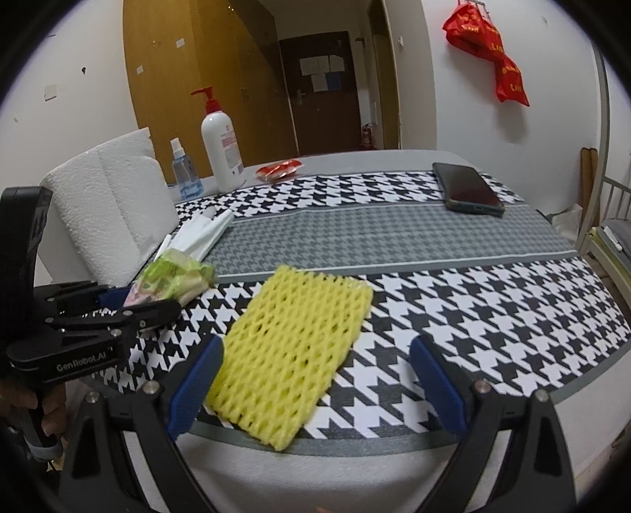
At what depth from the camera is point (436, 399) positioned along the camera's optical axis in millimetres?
76

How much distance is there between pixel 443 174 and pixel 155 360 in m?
0.398

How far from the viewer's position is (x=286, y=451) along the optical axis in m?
0.090

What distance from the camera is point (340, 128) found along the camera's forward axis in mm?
3295

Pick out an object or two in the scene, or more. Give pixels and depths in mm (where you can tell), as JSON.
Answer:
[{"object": "dark phone", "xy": [467, 190], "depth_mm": 252}, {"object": "yellow foam mesh sleeve", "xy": [291, 355]}]

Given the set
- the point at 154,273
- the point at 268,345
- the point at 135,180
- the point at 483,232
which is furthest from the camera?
the point at 135,180

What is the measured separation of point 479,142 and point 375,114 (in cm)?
212.5

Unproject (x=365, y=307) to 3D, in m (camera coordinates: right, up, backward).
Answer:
(0.030, -0.024, -0.143)

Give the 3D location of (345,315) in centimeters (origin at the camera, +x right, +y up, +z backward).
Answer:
(1.7, -2.7, -13.9)

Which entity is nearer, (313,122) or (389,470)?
(389,470)

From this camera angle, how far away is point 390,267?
0.594ft

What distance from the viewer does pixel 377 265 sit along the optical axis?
0.611 feet

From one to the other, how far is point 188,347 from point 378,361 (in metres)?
0.127

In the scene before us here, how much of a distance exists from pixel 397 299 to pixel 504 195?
0.898ft

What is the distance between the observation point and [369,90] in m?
2.759

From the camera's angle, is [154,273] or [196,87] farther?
[196,87]

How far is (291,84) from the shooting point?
2870 mm

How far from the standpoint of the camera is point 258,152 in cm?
198.4
